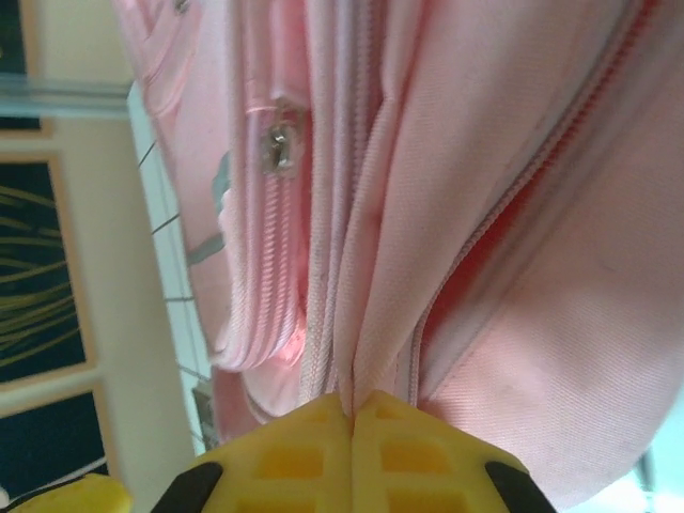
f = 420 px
### The surface at column 83, row 128 closer than the surface at column 275, row 453?
No

### How far is the surface at column 201, row 448 from me, looking through this camera? I need it in m. Leave out the unit.
0.605

### What's the range from the camera to the surface at column 340, row 430? I need it in m. Leave out the unit.
0.073

### How far does the camera sit from the surface at column 421, row 241? I need it in m. Leave out the unit.
0.079

### Quick one: depth of the surface at column 95, row 430? I need it in m. Leave out the unit.
0.626

### Is distance camera to the surface at column 430, row 387 smaller than 0.04m?
No

